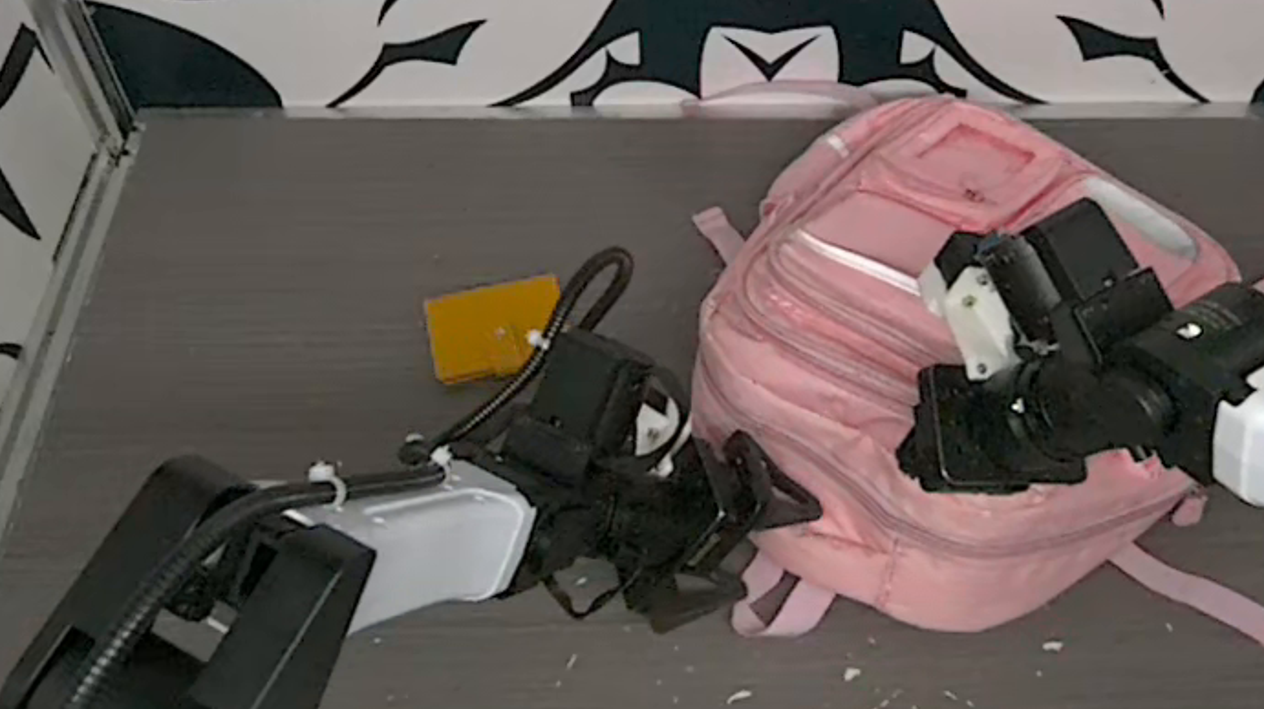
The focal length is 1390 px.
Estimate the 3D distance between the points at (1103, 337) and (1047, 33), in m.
0.628
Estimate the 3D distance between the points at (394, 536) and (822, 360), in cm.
36.3
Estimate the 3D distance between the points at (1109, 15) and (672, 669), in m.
0.685
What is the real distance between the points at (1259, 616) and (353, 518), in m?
0.647
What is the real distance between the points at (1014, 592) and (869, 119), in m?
0.437
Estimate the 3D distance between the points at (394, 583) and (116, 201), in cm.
76.5
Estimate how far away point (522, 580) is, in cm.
71.7
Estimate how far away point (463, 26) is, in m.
1.223
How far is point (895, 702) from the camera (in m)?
0.904
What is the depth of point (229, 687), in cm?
48.7
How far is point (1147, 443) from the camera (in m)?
0.608
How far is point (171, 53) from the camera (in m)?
1.235
